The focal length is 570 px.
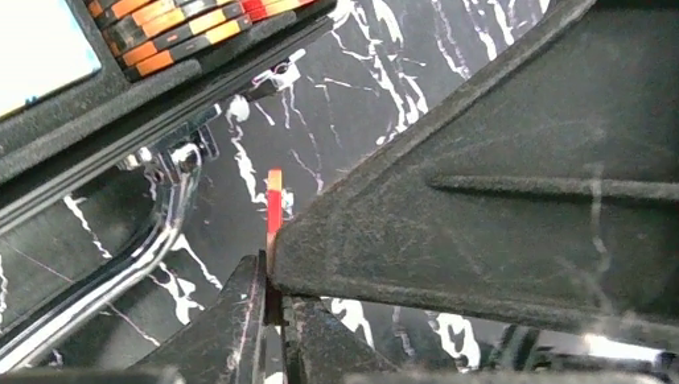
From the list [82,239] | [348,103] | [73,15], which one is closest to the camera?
[73,15]

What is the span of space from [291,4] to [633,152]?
106mm

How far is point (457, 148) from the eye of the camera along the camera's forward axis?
0.110 metres

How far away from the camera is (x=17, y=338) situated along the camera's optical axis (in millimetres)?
135

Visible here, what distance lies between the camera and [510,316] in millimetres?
102

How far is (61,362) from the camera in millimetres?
147

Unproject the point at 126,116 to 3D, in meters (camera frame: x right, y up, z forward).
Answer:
(-0.052, 0.018, 0.135)

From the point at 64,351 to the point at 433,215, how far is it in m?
0.108

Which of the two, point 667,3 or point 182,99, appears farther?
point 182,99

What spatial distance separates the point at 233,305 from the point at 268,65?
86 mm

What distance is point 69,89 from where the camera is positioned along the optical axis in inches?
5.20

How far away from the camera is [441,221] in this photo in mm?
109

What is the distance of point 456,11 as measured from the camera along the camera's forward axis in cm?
35.3

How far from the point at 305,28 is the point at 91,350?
119mm

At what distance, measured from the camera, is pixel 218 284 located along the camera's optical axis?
0.627 feet

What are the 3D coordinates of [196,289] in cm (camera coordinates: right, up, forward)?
(-4.7, -3.2, 18.4)

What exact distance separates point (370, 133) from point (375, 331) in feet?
0.295

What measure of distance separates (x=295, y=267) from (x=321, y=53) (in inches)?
6.11

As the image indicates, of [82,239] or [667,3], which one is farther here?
[82,239]

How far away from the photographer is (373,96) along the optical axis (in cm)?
27.5

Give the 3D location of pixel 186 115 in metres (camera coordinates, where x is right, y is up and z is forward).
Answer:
(-0.040, 0.020, 0.146)

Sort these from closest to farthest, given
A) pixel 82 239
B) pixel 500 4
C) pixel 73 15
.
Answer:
pixel 73 15 < pixel 82 239 < pixel 500 4

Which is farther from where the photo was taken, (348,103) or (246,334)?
(348,103)
